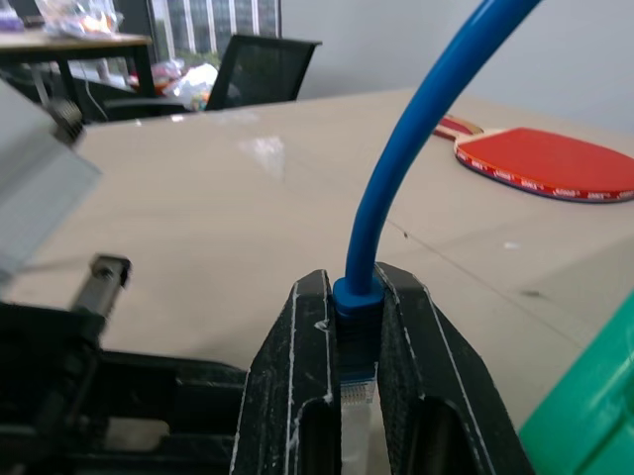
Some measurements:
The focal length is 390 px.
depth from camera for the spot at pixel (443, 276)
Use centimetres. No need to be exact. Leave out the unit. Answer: 23
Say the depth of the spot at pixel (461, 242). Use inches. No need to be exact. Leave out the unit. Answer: 10
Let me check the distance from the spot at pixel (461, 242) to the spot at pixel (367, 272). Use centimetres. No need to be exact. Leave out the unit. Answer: 21
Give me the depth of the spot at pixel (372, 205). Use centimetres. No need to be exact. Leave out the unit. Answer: 7
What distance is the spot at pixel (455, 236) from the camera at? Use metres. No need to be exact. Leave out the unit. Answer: 0.27
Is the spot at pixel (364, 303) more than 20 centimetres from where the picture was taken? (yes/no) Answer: No
